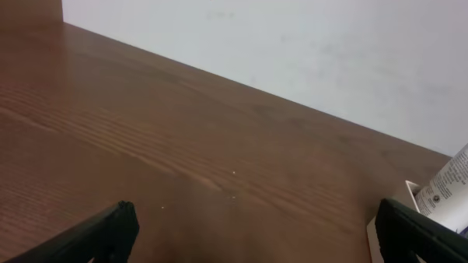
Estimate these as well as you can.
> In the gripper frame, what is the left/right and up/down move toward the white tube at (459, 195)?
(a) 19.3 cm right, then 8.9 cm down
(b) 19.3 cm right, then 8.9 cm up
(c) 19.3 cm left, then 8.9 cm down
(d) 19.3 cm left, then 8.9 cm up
(a) 19.3 cm right, then 8.9 cm down
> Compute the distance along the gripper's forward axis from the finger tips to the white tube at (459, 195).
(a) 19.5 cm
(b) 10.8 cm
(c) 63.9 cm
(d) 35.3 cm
(b) 10.8 cm
